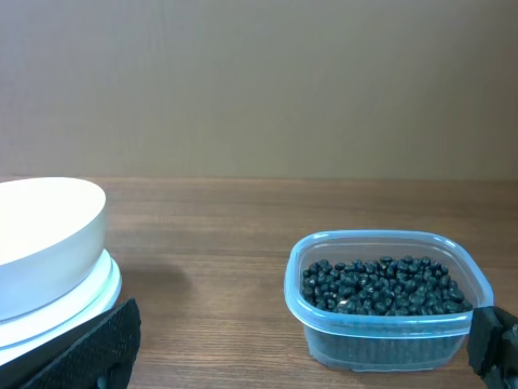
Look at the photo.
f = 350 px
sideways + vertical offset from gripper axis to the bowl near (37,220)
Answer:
left 29.5 centimeters and down 10.9 centimeters
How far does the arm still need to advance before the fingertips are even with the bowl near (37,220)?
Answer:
25.2 centimeters
